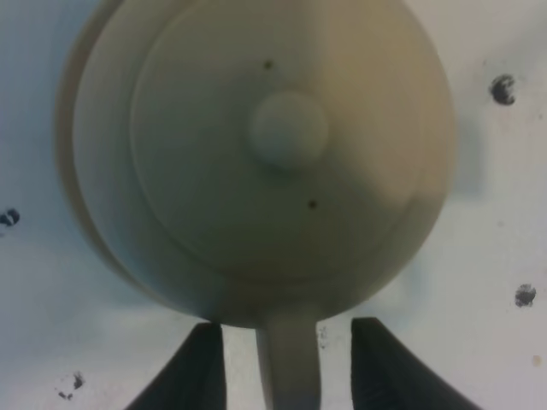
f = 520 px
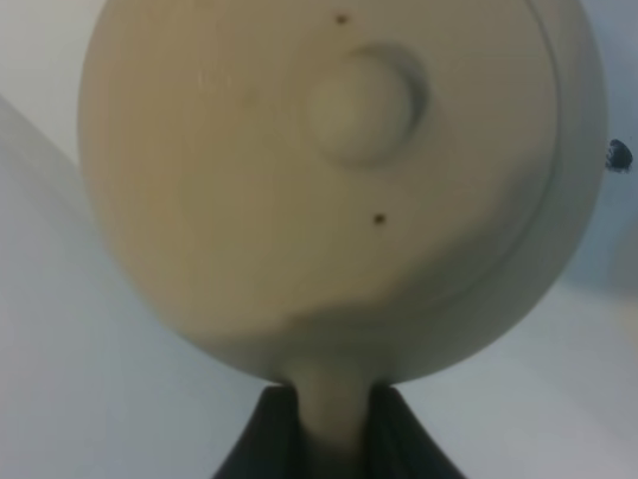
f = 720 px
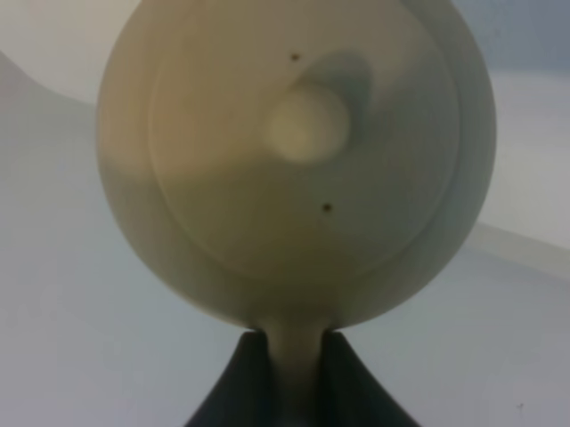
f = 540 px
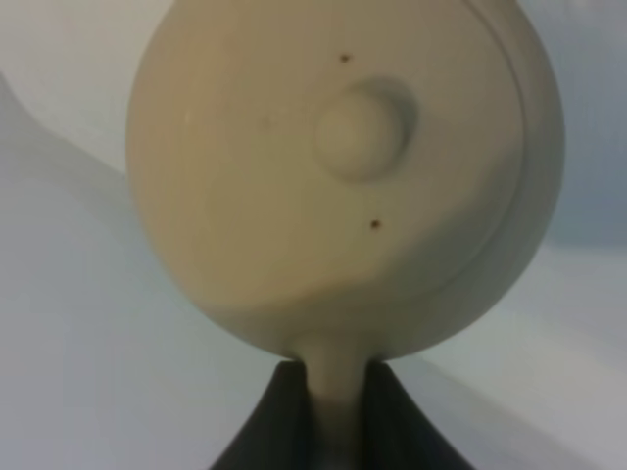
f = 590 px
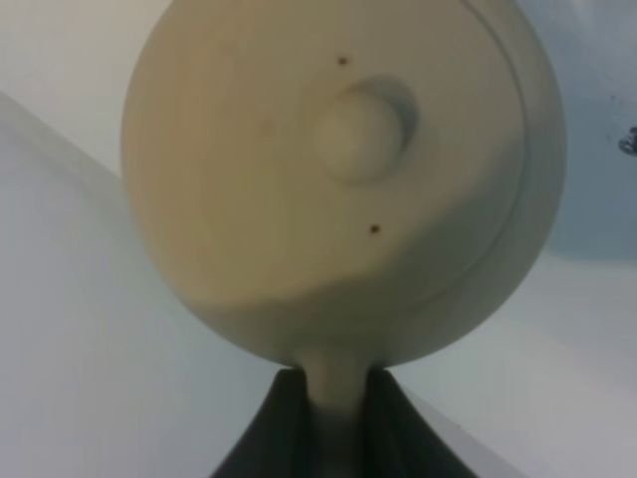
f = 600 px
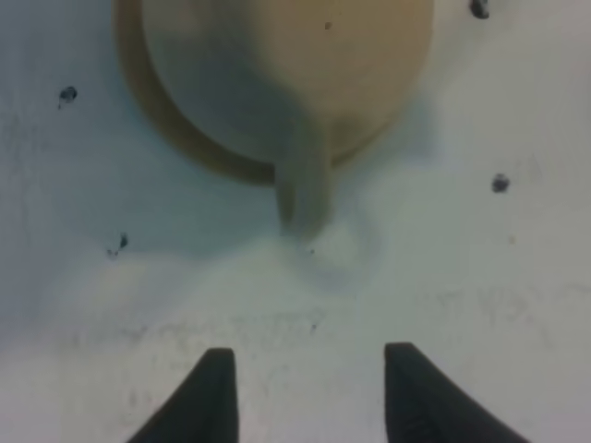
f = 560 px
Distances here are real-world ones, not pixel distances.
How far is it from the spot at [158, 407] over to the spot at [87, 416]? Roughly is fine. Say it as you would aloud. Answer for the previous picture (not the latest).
Five centimetres
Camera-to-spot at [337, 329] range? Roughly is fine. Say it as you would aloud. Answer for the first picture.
Eighteen centimetres
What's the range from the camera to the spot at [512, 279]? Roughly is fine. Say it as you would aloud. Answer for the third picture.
Thirty-eight centimetres
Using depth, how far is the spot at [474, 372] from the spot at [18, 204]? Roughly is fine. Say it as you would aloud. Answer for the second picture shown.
Twenty-seven centimetres
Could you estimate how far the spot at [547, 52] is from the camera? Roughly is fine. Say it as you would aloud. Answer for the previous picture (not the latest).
Eighteen centimetres
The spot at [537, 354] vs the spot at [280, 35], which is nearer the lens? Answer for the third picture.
The spot at [280, 35]
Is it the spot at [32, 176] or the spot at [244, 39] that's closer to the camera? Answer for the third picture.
The spot at [244, 39]
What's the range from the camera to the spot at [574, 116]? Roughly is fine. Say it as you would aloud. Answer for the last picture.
Twenty-four centimetres
